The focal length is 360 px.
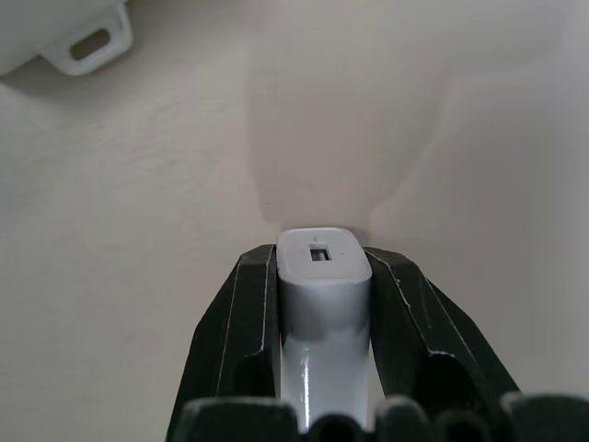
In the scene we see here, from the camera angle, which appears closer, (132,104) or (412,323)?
(412,323)

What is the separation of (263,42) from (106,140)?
52 mm

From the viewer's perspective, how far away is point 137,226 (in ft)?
0.366

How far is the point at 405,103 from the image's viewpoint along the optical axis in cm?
10.8

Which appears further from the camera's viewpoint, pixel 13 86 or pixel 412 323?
pixel 13 86

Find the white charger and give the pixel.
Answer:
[322, 267]

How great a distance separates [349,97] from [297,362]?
0.074 m

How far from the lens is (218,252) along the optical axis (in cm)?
11.8

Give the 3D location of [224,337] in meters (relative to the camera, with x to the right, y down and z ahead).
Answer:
(-0.011, 0.020, 0.062)

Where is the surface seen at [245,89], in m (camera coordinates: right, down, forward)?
(-0.013, -0.037, 0.103)

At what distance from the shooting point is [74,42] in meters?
0.090

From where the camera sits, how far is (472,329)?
2.55 inches

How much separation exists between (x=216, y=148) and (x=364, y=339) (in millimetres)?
67

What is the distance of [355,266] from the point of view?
0.275 ft

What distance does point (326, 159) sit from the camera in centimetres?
11.1

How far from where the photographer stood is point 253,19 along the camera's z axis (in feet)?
0.318

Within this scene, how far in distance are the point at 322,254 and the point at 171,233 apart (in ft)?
0.168
